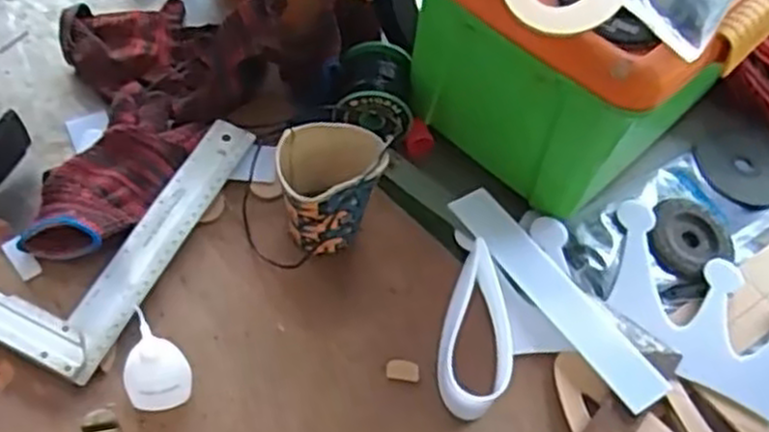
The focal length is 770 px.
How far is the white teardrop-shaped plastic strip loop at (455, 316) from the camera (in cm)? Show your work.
Endpoints: (475, 240), (475, 420)
True size: about 13.6 cm
Apparent size = 420 - 240 = 180 px
Distance = focal length * true size / apparent size = 770 * 13.6 / 180 = 58.2 cm
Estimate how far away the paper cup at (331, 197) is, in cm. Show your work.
Endpoints: (331, 121), (331, 254)
True size: about 10.3 cm
Apparent size = 254 - 121 = 133 px
Distance = focal length * true size / apparent size = 770 * 10.3 / 133 = 59.6 cm
